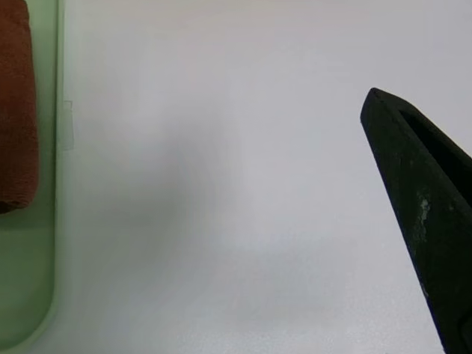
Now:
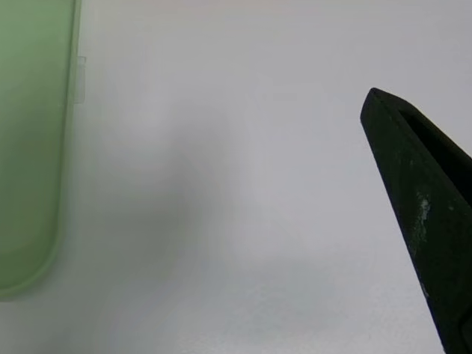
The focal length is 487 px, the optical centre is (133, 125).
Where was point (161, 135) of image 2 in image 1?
[151, 177]
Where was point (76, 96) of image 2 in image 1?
[64, 142]
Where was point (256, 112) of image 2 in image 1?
[244, 148]
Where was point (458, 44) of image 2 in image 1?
[444, 65]
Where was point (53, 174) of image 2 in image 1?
[45, 224]
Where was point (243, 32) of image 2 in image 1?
[227, 65]
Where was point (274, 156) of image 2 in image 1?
[265, 191]
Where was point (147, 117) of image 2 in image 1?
[136, 159]
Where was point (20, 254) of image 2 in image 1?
[17, 307]
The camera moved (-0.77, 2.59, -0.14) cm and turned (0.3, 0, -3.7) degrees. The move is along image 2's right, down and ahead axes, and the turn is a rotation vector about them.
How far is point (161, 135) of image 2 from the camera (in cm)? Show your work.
Same point in image 1: (151, 177)
Lens distortion: small
Without the rotation = (151, 177) rotated by (-0.3, 0, 3.7) degrees = (148, 181)
Disparity in y = 181 - 135 = 46 px
Pixels from centre = 181 - 125 = 56 px
Depth = (focal length * move down - pixels from centre * move ahead) / disparity = (487 * 2.59 - 56 * (-0.14)) / 46 = (1261.33 - (-7.84)) / 46 = 1269.17 / 46 = 27.6 cm
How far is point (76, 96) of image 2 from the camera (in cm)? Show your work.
Same point in image 1: (64, 142)
Lens distortion: small
Without the rotation = (64, 142) rotated by (-0.3, 0, 3.7) degrees = (63, 140)
Disparity in y = 140 - 96 = 44 px
Pixels from centre = 140 - 125 = 15 px
Depth = (focal length * move down - pixels from centre * move ahead) / disparity = (487 * 2.59 - 15 * (-0.14)) / 44 = (1261.33 - (-2.1)) / 44 = 1263.43 / 44 = 28.7 cm
